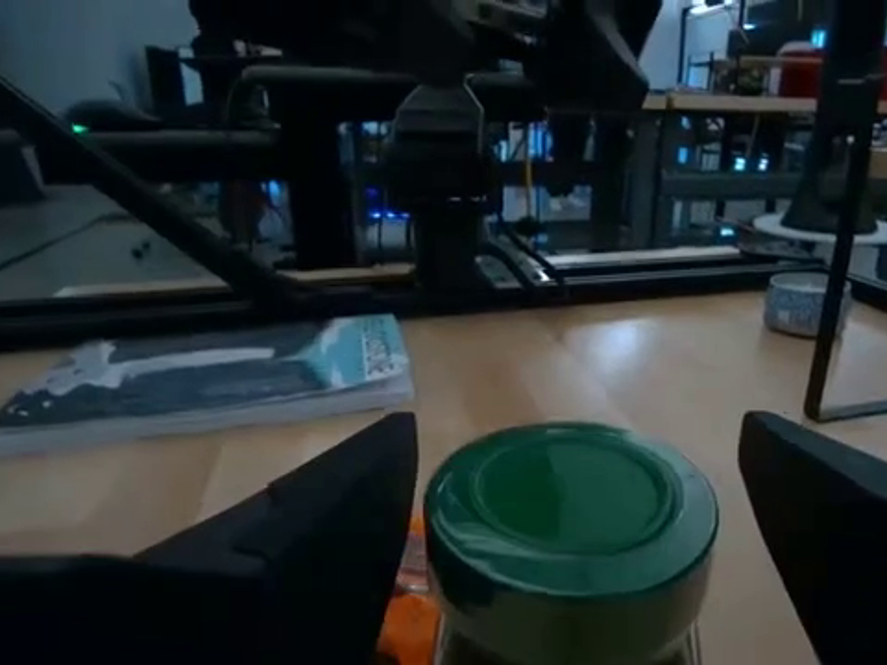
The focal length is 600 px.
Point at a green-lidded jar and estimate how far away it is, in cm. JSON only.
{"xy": [573, 508], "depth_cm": 8.8}
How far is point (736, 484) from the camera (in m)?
0.278
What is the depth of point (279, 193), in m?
0.917
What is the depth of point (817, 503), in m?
0.083
